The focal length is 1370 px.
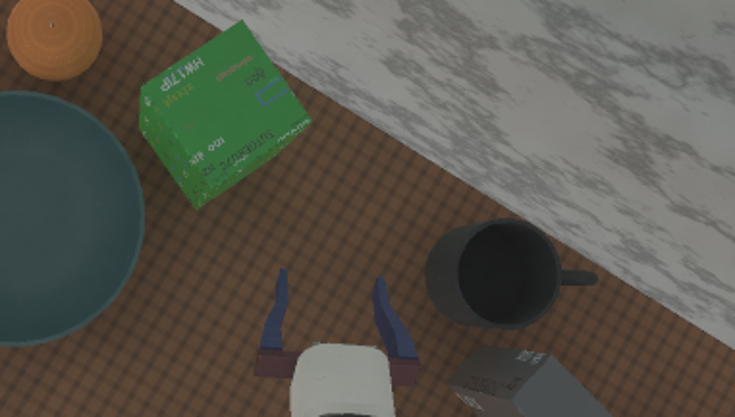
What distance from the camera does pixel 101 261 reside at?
36.46 inches

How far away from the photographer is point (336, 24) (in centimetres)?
139.5

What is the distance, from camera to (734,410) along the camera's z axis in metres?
1.013

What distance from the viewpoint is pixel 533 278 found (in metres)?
0.959

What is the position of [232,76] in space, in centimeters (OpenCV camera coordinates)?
(-7.6, -7.4, 76.8)

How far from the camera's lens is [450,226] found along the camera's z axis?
985mm

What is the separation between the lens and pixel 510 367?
2.845 feet

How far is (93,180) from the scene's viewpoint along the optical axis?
93.3 cm

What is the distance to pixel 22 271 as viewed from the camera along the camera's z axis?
928 mm

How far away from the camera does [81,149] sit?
3.041 feet

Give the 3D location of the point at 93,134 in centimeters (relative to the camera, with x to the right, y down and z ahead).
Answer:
(-18.3, -5.0, 91.4)

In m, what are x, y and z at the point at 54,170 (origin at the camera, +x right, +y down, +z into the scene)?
(-0.214, -0.026, 0.935)
